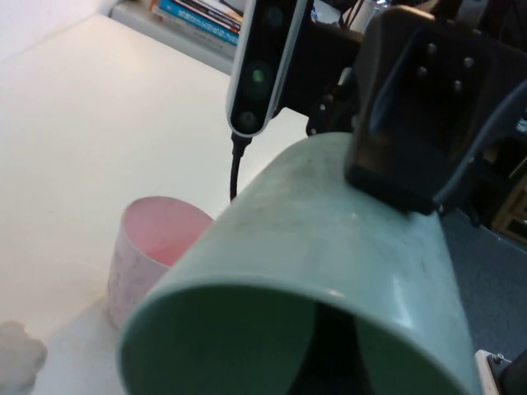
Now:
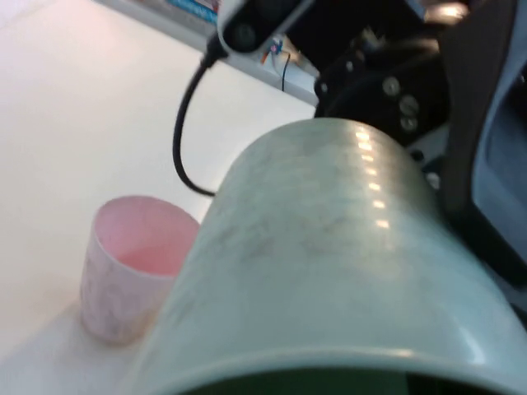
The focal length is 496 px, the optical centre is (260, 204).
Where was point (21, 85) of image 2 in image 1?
[51, 100]
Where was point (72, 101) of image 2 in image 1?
[98, 115]
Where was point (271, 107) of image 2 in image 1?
[287, 122]
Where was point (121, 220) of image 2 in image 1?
[146, 219]
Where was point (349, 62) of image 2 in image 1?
moved
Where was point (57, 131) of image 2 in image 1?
[84, 142]
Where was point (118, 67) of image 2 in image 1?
[141, 84]
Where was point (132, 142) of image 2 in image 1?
[155, 153]
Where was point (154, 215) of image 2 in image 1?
[176, 215]
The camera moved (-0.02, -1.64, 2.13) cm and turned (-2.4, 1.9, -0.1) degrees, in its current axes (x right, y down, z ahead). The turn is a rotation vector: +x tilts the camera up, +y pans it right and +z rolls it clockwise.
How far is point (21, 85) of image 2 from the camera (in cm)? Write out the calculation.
Same point in image 1: (51, 100)
Lens distortion: small
Without the rotation = (51, 100) rotated by (2.4, -1.9, 0.1) degrees = (29, 76)
Disparity in y = 76 - 85 = -9 px, too small to triangulate
Depth ≈ 61.1 cm
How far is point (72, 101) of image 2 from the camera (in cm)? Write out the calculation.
Same point in image 1: (98, 115)
Lens distortion: small
Without the rotation = (98, 115) rotated by (2.4, -1.9, 0.1) degrees = (78, 92)
Disparity in y = 92 - 101 = -9 px, too small to triangulate
Depth ≈ 63.1 cm
